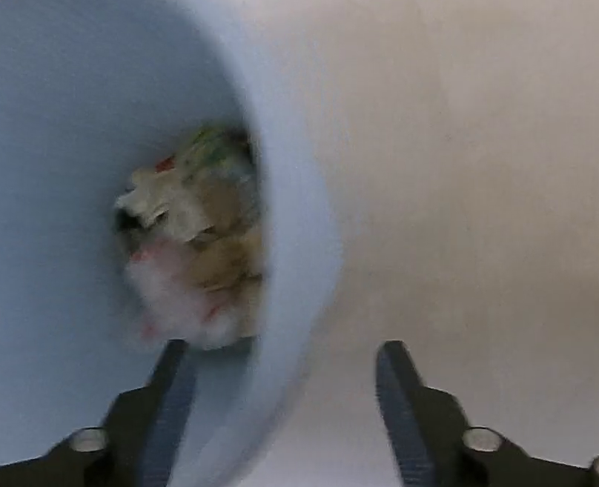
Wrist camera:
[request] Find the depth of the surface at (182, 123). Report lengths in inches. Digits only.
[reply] 12.0
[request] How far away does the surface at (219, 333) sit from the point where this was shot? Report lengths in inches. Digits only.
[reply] 13.3
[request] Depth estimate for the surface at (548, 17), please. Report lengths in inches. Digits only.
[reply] 11.5
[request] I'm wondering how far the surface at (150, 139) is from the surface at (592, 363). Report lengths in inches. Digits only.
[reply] 15.0
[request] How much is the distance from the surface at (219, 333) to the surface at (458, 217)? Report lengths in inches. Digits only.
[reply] 7.7
